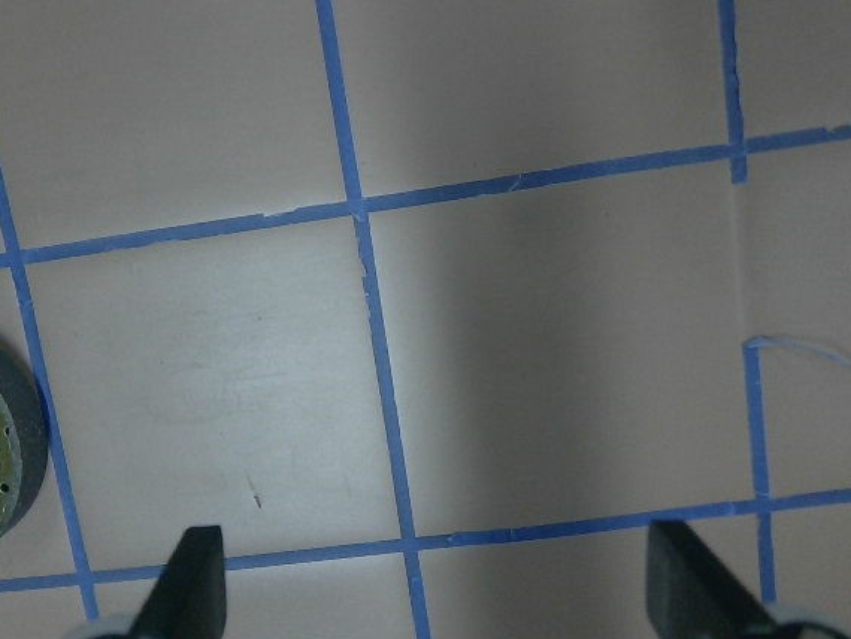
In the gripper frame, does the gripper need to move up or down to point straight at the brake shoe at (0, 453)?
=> down
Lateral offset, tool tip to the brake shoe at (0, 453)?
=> left 276 mm
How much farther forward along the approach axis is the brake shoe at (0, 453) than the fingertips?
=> 308 mm
